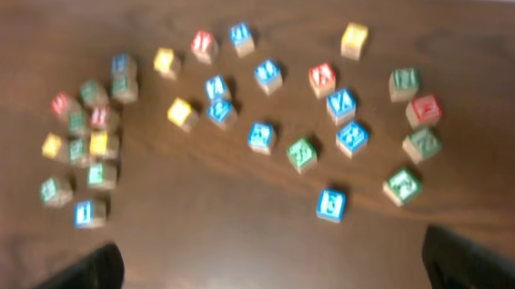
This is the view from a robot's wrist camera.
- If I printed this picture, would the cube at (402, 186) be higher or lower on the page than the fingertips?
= Higher
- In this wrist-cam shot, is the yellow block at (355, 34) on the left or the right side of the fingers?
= right
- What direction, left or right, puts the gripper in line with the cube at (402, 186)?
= right
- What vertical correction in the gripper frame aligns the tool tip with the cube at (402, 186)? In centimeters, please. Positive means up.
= -11.7
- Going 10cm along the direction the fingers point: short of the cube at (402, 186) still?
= Yes
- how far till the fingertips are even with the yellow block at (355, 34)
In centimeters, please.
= 38.6
